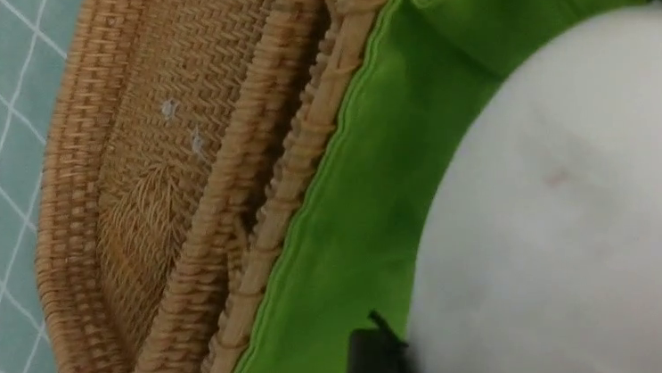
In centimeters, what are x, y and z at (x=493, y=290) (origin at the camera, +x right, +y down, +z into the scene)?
(1.9, 1.2, 9.4)

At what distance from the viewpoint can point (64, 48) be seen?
1.335 ft

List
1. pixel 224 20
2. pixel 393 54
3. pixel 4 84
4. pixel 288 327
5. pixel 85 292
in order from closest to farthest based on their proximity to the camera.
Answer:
pixel 393 54, pixel 288 327, pixel 224 20, pixel 85 292, pixel 4 84

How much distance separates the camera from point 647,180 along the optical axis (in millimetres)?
86

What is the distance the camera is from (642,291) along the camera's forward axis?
8.5cm

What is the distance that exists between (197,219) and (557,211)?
0.146 metres

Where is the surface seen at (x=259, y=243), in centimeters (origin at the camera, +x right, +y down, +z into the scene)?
(-1.7, 1.3, 18.7)

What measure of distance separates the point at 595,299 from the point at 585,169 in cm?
1.4

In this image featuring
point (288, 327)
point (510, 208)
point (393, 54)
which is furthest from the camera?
point (288, 327)

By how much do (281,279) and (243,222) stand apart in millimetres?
35

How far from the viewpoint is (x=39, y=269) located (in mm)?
343

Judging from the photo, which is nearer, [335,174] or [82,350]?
[335,174]

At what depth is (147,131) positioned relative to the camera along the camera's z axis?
1.043ft

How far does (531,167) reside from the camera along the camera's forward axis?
9.4 cm

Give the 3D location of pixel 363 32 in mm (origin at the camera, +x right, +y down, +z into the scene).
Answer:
(7, -32, 169)

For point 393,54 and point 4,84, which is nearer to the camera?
point 393,54

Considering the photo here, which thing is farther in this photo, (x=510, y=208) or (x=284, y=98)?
(x=284, y=98)

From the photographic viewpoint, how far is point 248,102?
0.693ft

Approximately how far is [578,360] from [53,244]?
0.974 ft

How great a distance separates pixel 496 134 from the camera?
9.9 centimetres

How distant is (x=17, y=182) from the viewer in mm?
437
